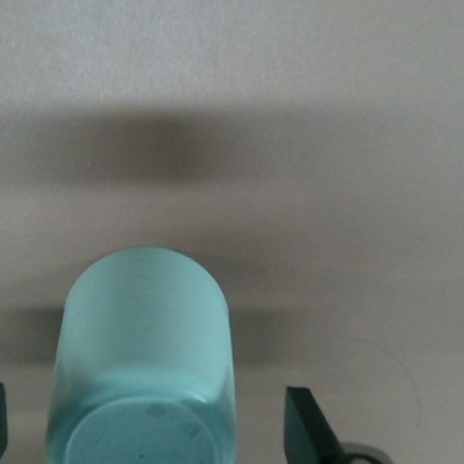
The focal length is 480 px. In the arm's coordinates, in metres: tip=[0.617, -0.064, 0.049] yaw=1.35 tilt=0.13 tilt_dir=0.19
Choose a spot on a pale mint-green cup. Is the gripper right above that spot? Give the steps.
Pale mint-green cup: at (143, 389)
Going straight down, the gripper lands at: (150, 398)
Error right in the picture ≈ -0.001 m
Error up in the picture ≈ 0.022 m
Picture right, in the arm's axes = (cos(yaw), sin(yaw)) = (cos(1.35), sin(1.35)) = (0.219, 0.976)
Picture up, in the arm's axes = (-sin(yaw), cos(yaw)) = (-0.976, 0.219)
Move = error right × picture right + error up × picture up = -0.001 × (0.219, 0.976) + 0.022 × (-0.976, 0.219) = (-0.022, 0.004) m
Target = tip + move = (0.617, -0.064) + (-0.022, 0.004) = (0.595, -0.060) m
Distance to move = √((-0.022)² + 0.004²) = 0.022 m
Lined up (within 0.02 m)? 0.022 ≥ 0.02, so no
